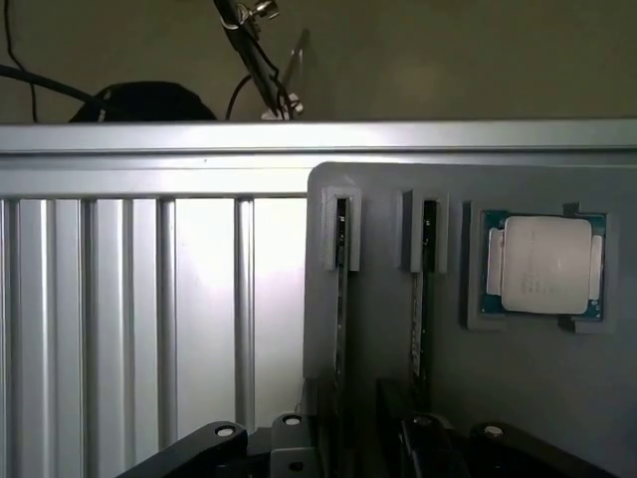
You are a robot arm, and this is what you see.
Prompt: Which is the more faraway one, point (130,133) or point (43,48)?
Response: Point (43,48).

